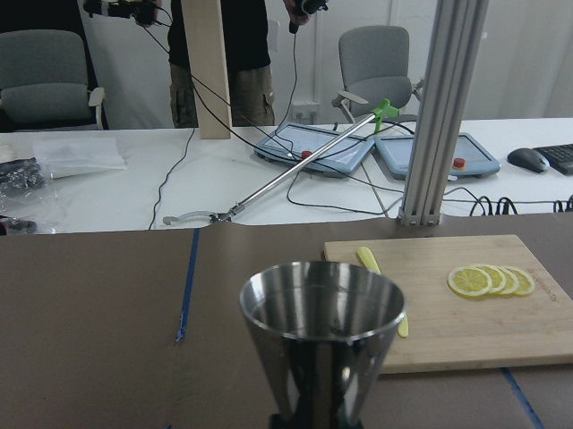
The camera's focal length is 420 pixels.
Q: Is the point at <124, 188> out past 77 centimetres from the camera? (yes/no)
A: yes
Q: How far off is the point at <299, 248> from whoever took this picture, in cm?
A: Roughly 69.3 centimetres from the viewpoint.
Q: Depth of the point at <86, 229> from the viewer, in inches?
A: Roughly 35.9 inches from the viewpoint.
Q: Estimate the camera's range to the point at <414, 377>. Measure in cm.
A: Estimated at 49.8 centimetres.
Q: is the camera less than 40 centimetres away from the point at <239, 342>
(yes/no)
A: no
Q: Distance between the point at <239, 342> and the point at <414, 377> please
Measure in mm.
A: The distance is about 220 millimetres.
